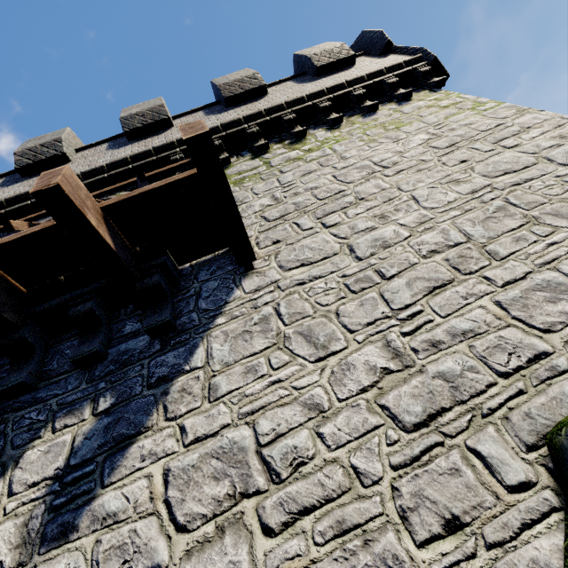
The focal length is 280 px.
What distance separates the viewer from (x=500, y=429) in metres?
2.18

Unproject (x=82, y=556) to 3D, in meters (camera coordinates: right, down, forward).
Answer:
(-1.53, 2.08, 2.17)

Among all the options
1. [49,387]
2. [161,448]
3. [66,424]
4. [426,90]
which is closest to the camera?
[161,448]

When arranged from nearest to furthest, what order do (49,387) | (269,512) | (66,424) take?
(269,512)
(66,424)
(49,387)

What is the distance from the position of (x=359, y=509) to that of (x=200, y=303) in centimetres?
277

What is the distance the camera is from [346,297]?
3.35m

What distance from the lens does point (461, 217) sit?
12.7 ft

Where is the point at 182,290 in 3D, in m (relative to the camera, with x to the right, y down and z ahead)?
(-1.44, 0.09, 4.02)

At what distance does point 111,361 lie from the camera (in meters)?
3.41

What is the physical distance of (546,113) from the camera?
5.38 m

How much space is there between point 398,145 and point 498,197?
2.43 meters

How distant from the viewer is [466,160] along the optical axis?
15.9 ft

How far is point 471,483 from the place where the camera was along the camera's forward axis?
78.9 inches

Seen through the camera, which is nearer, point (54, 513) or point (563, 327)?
point (54, 513)

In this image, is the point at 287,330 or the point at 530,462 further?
the point at 287,330

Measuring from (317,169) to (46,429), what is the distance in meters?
5.64

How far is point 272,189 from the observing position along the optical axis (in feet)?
18.1

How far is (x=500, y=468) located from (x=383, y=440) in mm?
791

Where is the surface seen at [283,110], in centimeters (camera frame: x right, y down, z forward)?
(-1, -457, 749)

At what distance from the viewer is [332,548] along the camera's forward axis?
1.92 m

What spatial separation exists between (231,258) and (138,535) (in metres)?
3.15

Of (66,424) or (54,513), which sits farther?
(66,424)

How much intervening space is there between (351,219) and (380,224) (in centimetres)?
44
